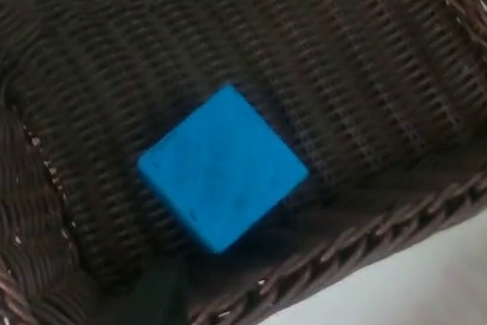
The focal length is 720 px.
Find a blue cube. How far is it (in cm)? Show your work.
Position in the image: (222, 168)
Endpoints: (173, 211), (269, 126)
Size in pixels = sqrt((269 - 173)^2 + (211 - 126)^2) = 128 px
Actual size: about 5.0 cm
Depth = focal length * actual size / size in pixels = 720 * 5.0 / 128 = 28.1 cm
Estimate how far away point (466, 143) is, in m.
0.35
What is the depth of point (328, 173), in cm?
33.9
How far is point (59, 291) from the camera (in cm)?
27.6
